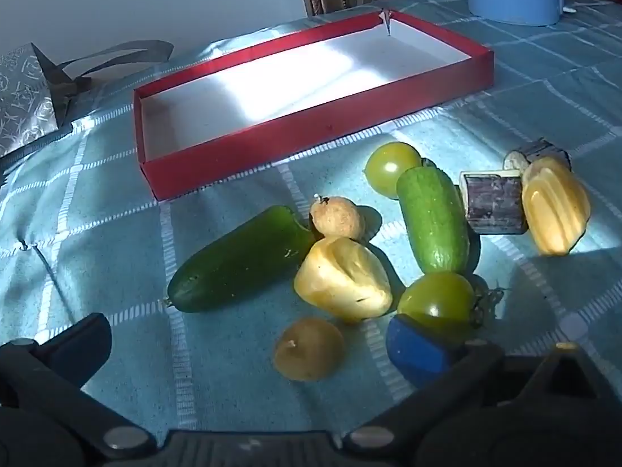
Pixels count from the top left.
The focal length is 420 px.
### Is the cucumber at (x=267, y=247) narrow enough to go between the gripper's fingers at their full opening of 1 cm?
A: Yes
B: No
B: No

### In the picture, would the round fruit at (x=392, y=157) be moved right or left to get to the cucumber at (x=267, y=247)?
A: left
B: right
A: left

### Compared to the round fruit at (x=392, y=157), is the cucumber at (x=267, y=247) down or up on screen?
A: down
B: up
A: down

